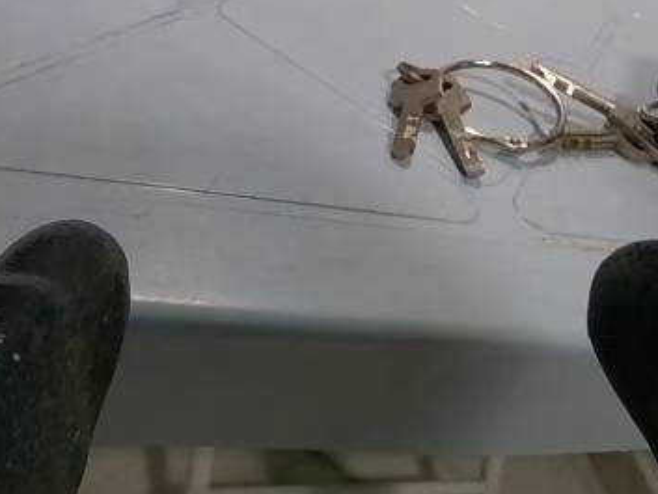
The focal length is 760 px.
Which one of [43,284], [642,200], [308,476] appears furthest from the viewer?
[308,476]

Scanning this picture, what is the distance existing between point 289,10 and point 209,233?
0.426 feet

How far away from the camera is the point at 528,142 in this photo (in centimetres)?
22.9

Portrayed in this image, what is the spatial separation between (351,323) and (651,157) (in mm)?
145

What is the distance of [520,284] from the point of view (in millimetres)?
179

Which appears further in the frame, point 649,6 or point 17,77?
point 649,6

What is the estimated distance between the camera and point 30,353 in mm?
70

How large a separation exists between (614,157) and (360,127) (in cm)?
8.8

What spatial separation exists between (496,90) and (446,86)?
0.028 metres

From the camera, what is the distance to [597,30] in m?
0.331

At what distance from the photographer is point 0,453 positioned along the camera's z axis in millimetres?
65

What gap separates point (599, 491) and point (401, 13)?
0.978m

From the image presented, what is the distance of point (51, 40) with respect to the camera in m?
0.197

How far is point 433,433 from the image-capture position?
6.83 inches

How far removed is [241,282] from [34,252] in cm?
6.6

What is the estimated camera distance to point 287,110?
20.7 cm

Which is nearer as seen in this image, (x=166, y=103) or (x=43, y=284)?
(x=43, y=284)

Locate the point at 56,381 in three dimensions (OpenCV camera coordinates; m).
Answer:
(-0.027, 0.013, 0.076)

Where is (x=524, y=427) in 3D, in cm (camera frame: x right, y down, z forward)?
(4.6, 4.2, 18.1)

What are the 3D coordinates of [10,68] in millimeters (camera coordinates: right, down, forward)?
(-78, -44, 181)

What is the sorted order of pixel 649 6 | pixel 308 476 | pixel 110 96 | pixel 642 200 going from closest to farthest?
pixel 110 96, pixel 642 200, pixel 649 6, pixel 308 476

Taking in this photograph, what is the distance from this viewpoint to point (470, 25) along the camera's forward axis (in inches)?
11.64

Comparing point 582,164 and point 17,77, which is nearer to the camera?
point 17,77
